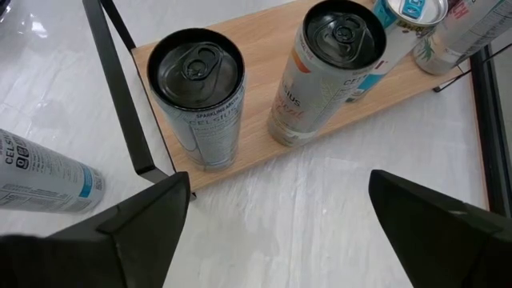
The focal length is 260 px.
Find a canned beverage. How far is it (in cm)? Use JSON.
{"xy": [196, 71], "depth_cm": 14.6}
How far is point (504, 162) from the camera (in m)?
0.358
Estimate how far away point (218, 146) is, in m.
0.203
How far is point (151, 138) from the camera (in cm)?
33.6
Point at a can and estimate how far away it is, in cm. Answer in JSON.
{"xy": [49, 183], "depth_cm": 21.4}
